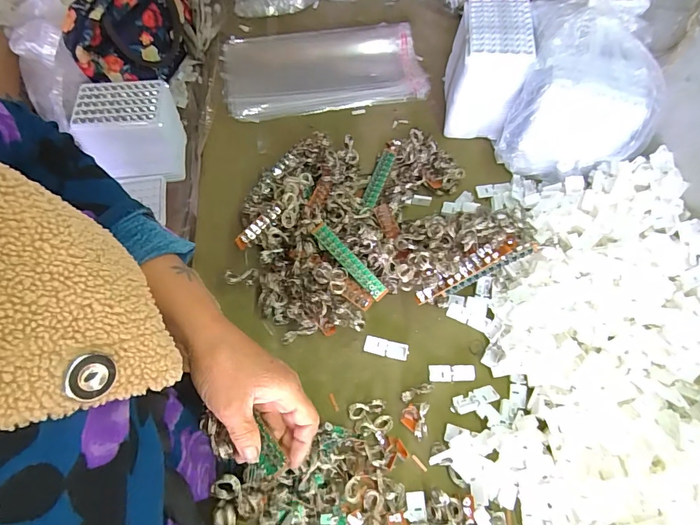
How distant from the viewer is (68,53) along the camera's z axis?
0.611m

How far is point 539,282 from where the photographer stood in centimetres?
52.4

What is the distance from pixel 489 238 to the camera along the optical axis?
496mm

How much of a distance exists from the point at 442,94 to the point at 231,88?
1.205 ft

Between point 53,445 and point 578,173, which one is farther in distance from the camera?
point 578,173

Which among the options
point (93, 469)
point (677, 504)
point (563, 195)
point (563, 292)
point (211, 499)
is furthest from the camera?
point (563, 195)

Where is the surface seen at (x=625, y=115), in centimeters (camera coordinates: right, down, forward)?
(35.0, -18.6, 51.5)

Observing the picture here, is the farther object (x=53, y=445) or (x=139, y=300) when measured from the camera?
(x=139, y=300)

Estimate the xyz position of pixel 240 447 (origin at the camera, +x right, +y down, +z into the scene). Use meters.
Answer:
(-0.087, 0.148, 0.323)

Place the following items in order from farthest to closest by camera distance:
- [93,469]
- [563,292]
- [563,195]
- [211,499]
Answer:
[563,195] → [563,292] → [211,499] → [93,469]

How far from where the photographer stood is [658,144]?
54.6 cm

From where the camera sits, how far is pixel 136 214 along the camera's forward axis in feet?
1.106

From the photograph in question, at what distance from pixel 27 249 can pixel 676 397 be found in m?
0.603

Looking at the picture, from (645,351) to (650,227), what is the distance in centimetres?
16.1

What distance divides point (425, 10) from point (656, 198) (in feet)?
1.821

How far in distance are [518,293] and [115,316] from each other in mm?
460

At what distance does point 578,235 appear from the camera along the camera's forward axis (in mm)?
548

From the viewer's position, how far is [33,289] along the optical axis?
195mm

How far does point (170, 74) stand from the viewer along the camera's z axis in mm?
734

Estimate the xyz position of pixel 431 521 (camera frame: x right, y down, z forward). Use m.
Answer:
(0.086, 0.276, 0.432)

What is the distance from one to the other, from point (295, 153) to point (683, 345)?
0.541 metres

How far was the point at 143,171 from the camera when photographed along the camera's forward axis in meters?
0.641

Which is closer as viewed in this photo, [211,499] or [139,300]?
[139,300]
